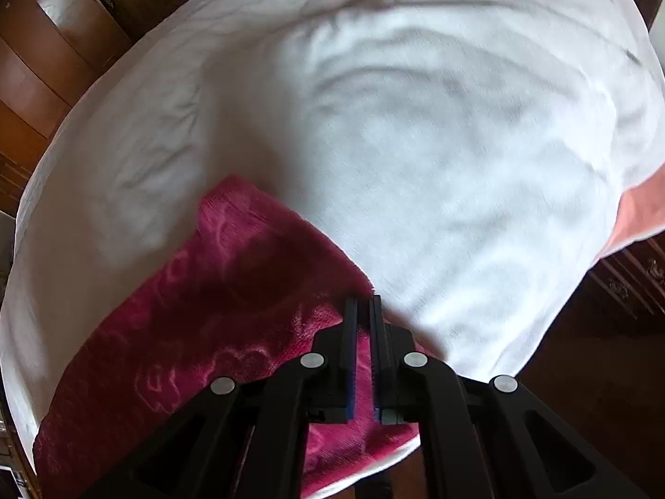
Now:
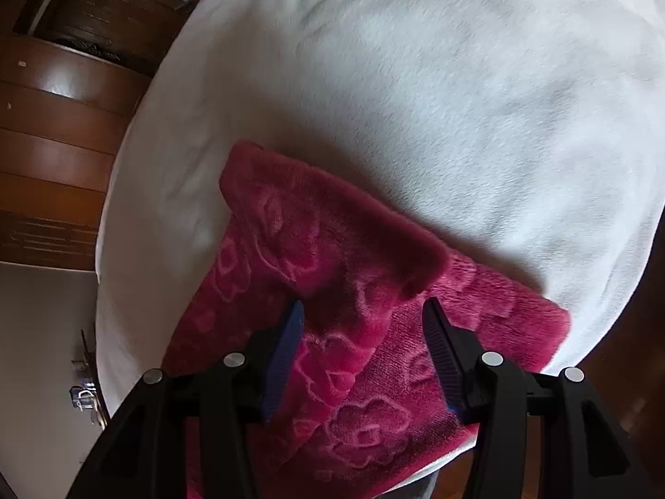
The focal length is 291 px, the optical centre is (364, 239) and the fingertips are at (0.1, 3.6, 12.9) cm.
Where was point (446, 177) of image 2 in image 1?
[391, 265]
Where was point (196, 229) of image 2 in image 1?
[147, 229]
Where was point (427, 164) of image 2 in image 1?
[380, 252]
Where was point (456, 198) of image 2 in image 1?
[395, 281]
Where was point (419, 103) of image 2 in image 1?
[390, 206]
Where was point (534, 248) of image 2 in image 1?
[443, 327]
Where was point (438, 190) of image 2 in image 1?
[383, 272]
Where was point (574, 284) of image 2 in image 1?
[468, 358]
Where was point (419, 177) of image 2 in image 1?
[372, 259]
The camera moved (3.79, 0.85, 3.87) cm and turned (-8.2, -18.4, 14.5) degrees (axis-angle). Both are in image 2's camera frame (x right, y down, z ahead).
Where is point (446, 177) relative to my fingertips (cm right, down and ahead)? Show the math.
In image 1: (391, 265)
Lens distortion: small
Corrected for the turn = (391, 265) rotated by (8.2, 18.4, -14.5) degrees = (492, 203)
Parallax in x = 492 - 446 = 46 px
Pixels from centre = 492 - 364 = 128 px
Depth = (focal length * move right - pixels from centre * move ahead) / parallax = (291 * 3.79 - 128 * 3.87) / 46 = (1102.89 - 495.36) / 46 = 607.53 / 46 = 13.2 cm
Right of the camera ≈ 3.9 cm
Down from the camera ≈ -2.9 cm
From the fingertips = (right, down, depth) - fingertips = (3.9, -2.9, 13.2) - (0.1, 3.6, 12.9) = (3.8, -6.5, 0.3) cm
Is that point where the fingertips would close? no
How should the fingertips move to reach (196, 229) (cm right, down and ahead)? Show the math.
In image 1: (147, 229)
Lens distortion: too large to triangulate
Estimated depth ≈ 29.6 cm
Right of the camera ≈ -19.5 cm
Down from the camera ≈ -1.1 cm
From the fingertips = (right, down, depth) - fingertips = (-19.5, -1.1, 29.6) - (0.1, 3.6, 12.9) = (-19.6, -4.7, 16.7) cm
Is that point where the fingertips would close? no
